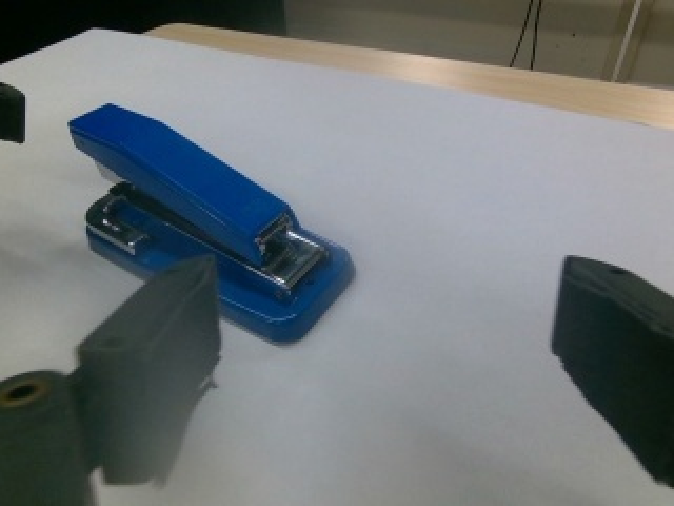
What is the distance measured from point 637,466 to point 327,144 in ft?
0.703

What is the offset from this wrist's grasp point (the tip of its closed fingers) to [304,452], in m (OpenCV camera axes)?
(-0.021, 0.055, 0.028)

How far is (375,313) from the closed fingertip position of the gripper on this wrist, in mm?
67

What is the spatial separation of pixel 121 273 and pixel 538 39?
1.372 meters

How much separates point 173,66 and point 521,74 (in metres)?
0.295

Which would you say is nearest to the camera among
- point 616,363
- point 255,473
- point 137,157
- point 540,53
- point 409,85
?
point 616,363

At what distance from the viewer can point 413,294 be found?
182 mm

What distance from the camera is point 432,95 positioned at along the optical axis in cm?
30.5

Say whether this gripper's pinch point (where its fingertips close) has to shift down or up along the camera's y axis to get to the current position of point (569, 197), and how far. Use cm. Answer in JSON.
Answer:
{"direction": "up", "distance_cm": 3.3}

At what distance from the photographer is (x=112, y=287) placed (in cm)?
20.3

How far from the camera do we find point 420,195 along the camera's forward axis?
228mm

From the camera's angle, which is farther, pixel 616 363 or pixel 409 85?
pixel 409 85

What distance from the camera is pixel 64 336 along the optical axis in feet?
0.609

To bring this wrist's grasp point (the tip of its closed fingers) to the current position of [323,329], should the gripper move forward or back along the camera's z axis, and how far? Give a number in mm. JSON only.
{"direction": "forward", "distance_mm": 62}

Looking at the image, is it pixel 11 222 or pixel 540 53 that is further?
pixel 540 53

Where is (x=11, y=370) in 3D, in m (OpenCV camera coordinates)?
(-0.124, 0.045, 0.176)

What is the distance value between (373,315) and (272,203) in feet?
0.188

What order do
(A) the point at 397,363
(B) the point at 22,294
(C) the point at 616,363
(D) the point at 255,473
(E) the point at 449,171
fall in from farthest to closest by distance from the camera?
(E) the point at 449,171 → (B) the point at 22,294 → (A) the point at 397,363 → (D) the point at 255,473 → (C) the point at 616,363

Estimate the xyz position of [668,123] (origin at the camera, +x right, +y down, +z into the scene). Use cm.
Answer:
(21.6, -8.5, 29.2)

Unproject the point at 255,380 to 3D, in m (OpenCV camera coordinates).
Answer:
(-0.028, 0.045, 0.160)

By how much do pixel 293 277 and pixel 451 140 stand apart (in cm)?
14.3

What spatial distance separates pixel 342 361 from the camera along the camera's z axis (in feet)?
0.532

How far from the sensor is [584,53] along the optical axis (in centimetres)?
121.9

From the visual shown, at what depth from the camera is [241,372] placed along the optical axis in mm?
164

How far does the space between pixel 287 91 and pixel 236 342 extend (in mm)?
223

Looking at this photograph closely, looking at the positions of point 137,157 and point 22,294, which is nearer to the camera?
point 137,157

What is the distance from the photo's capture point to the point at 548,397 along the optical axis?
144mm
